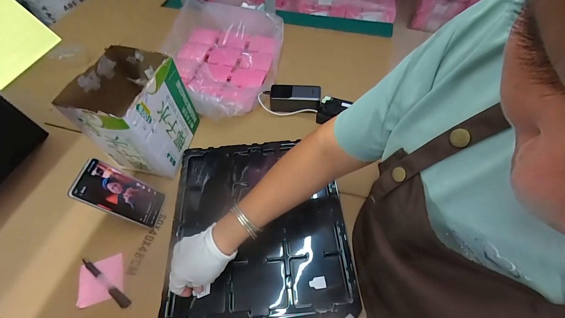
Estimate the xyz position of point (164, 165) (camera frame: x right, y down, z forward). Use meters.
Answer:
(-0.253, 0.013, 0.570)

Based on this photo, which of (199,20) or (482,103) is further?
(199,20)

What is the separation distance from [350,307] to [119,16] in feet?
5.93

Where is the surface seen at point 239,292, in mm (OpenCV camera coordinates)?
(-75, 232, 462)

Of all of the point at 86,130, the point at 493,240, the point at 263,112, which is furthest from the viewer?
the point at 263,112

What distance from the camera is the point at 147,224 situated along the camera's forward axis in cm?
53.3

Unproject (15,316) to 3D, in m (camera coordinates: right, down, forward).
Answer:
(-0.466, 0.275, 0.463)

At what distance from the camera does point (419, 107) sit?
0.27 m

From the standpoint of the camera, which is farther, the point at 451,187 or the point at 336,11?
the point at 336,11

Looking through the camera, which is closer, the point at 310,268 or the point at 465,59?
the point at 465,59

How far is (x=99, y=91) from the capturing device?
1.749 ft

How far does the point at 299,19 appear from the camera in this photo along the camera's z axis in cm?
99.3

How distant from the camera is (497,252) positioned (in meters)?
0.23

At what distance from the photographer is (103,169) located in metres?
0.48

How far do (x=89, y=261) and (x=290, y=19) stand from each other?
959 mm

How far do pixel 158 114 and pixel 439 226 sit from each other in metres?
0.50

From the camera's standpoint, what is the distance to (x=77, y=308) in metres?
0.47

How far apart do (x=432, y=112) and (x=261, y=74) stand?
2.021 feet

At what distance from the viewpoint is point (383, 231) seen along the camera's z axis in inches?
13.31

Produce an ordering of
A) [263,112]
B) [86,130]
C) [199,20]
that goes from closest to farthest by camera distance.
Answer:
[86,130], [263,112], [199,20]

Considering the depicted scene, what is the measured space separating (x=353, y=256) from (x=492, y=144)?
13.00 inches

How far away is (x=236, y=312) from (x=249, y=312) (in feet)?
0.07

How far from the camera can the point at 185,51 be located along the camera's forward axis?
0.86m
